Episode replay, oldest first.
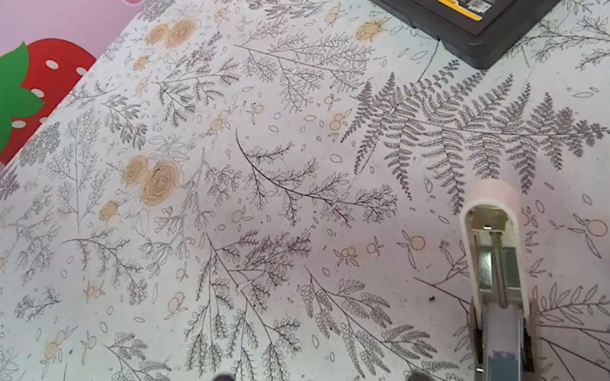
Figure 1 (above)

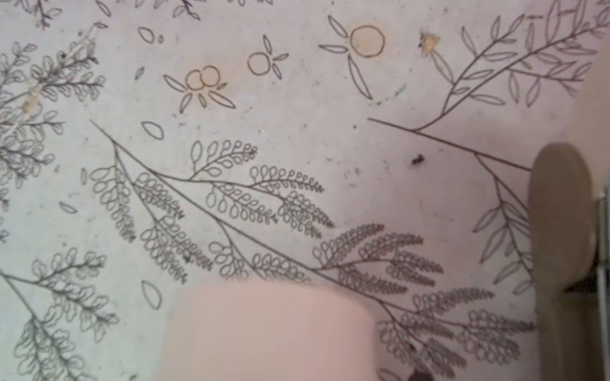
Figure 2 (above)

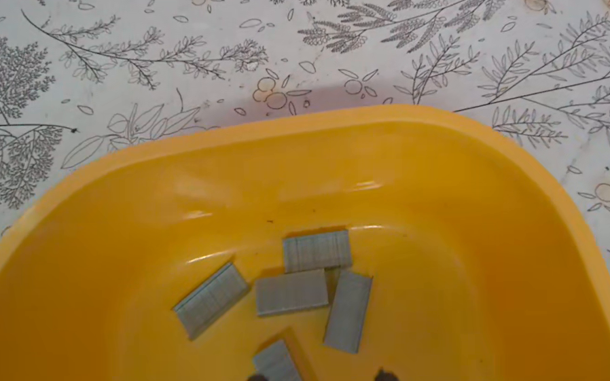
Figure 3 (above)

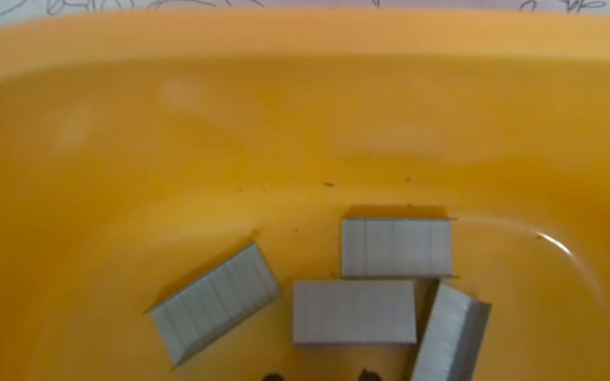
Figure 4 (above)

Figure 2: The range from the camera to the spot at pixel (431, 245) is 0.106 m.
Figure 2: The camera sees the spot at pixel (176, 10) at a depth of 0.116 m.
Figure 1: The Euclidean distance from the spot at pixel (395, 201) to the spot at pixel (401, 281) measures 0.046 m.
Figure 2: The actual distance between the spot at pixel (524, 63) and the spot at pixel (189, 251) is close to 0.091 m.
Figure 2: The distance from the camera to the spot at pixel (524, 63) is 0.106 m.
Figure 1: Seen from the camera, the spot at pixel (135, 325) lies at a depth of 0.335 m.
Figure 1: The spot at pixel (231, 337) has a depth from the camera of 0.293 m.
